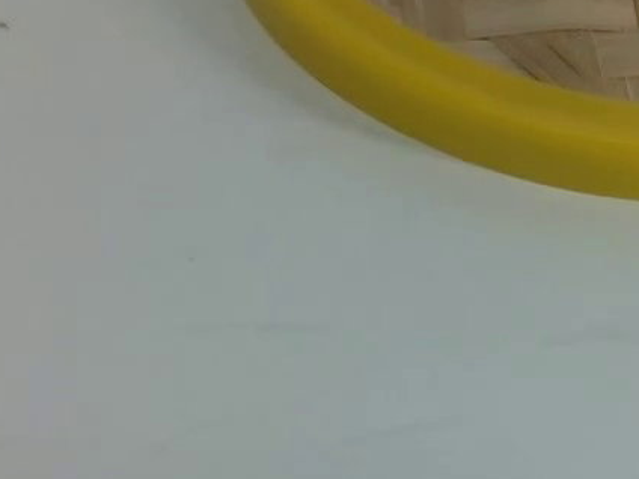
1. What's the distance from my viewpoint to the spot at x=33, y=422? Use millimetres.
Looks like 264 mm.
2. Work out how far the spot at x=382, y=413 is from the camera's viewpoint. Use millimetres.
Close to 269 mm.
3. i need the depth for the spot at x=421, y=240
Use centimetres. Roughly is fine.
Depth: 31 cm.
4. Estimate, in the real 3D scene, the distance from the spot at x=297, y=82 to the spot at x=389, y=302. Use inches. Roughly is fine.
roughly 3 in
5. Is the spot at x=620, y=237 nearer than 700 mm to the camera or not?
yep
